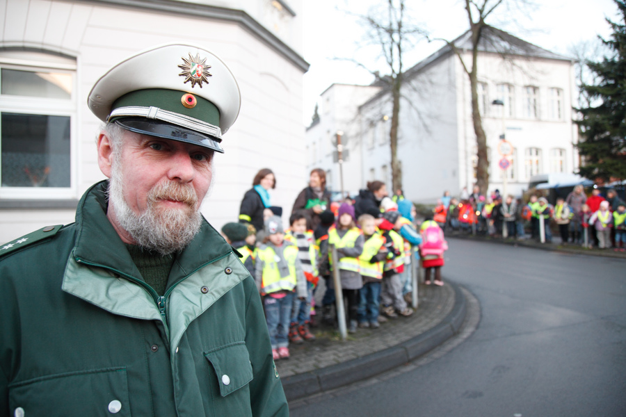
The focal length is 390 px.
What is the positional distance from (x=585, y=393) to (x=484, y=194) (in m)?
16.4

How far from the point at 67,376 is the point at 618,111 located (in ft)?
66.5

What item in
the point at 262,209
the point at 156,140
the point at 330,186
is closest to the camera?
the point at 156,140

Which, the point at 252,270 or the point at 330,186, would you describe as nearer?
the point at 252,270

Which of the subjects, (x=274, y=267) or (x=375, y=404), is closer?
(x=375, y=404)

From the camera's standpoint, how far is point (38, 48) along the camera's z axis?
6129 mm

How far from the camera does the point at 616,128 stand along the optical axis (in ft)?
52.0

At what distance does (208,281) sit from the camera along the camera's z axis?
135cm

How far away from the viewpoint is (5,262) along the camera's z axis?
3.57 feet

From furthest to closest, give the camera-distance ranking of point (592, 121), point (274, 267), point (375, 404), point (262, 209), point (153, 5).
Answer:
point (592, 121), point (153, 5), point (262, 209), point (274, 267), point (375, 404)

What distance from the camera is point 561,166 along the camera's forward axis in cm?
2912

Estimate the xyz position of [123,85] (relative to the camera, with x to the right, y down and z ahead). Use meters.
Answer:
(-0.62, -0.41, 1.29)

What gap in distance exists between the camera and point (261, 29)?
8.20 m

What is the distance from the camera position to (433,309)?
6422mm

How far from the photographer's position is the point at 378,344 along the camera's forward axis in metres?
4.86

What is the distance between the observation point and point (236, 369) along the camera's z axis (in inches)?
52.2

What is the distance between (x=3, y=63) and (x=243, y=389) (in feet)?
23.1

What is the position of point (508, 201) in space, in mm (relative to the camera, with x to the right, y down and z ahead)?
(8370, -312, 16781)

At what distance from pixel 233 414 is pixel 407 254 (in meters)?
5.87

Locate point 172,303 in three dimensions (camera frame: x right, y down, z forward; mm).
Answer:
(-436, 295, 1222)

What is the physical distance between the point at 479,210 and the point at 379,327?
14642 millimetres

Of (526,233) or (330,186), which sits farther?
(330,186)

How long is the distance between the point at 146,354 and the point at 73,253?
355 mm
